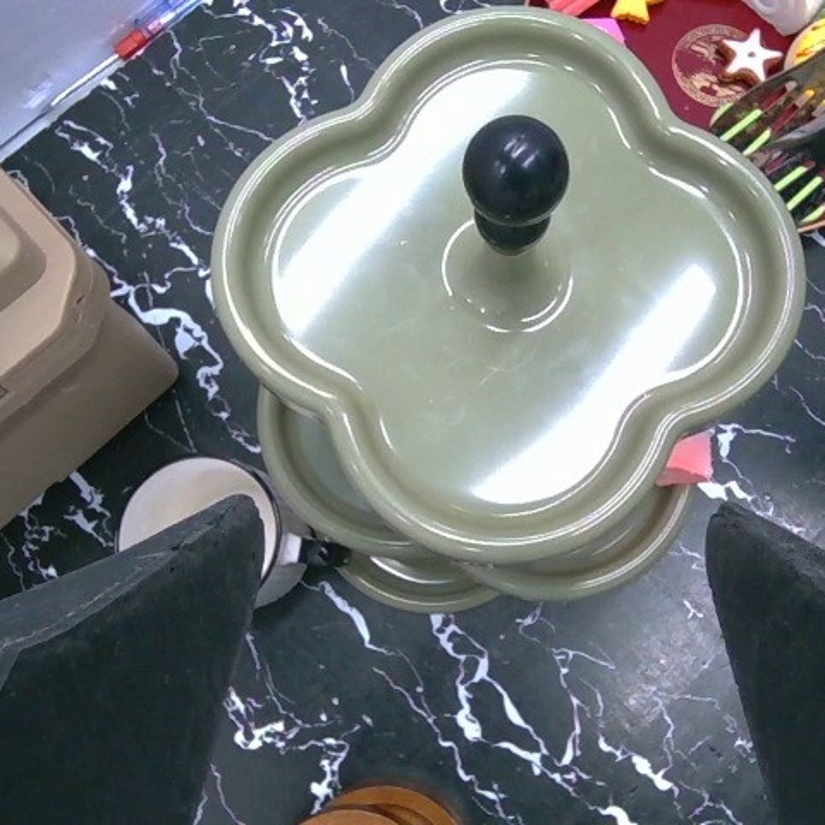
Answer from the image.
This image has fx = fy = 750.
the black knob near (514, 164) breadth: 27 mm
